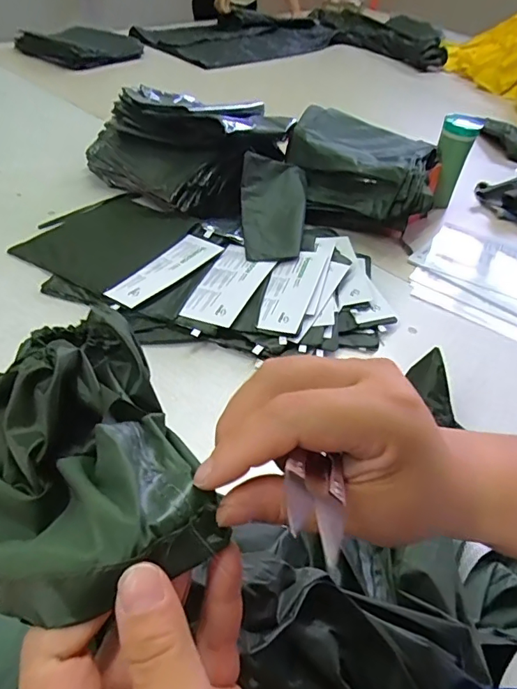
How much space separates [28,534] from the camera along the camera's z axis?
0.198 m

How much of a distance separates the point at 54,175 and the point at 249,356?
66.0cm

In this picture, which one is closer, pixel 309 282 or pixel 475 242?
pixel 309 282

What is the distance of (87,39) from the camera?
65.26 inches

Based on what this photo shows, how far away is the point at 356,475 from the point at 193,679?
0.274 ft

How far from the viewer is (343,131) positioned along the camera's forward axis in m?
1.054

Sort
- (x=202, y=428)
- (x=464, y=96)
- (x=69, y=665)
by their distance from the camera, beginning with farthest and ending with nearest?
(x=464, y=96) > (x=202, y=428) > (x=69, y=665)

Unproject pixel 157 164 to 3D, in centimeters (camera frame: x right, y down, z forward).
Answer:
(-20.2, -36.1, 97.2)

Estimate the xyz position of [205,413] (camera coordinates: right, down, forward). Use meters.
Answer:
(-0.069, 0.091, 0.635)

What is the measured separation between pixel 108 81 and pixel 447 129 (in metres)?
1.071

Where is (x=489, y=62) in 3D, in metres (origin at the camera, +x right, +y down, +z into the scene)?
(1.090, -1.335, 2.287)

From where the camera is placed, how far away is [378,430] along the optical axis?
168 millimetres

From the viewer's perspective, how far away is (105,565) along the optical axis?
150 millimetres

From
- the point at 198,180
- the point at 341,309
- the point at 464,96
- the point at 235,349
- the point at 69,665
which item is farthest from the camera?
the point at 464,96

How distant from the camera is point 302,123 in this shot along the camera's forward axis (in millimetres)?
1078

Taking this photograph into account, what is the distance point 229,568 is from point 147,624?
4.0 cm

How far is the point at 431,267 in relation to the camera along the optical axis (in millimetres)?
939

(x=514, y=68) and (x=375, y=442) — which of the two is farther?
(x=514, y=68)

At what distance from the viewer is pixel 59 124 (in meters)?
1.193

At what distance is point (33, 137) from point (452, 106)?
186.4 cm

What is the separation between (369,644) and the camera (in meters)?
0.312

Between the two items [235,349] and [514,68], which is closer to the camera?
[235,349]
